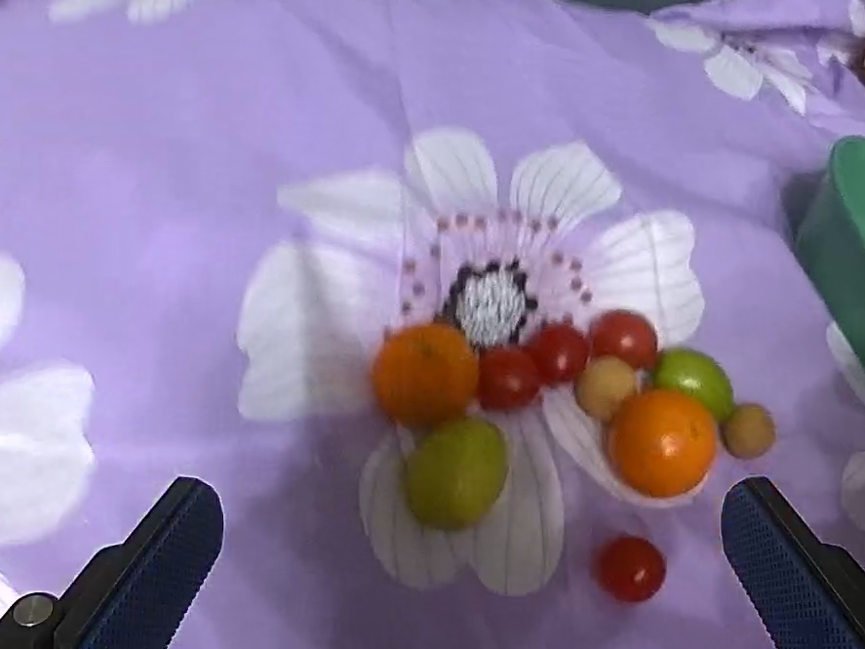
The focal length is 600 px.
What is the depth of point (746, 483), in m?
0.100
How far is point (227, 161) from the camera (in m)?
0.297
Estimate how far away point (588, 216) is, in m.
0.298
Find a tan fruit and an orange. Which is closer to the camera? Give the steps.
Tan fruit: at (607, 380), depth ≈ 25.0 cm
Orange: at (661, 441), depth ≈ 22.2 cm
Comparison: 22.2 < 25.0
Closer to the camera: orange
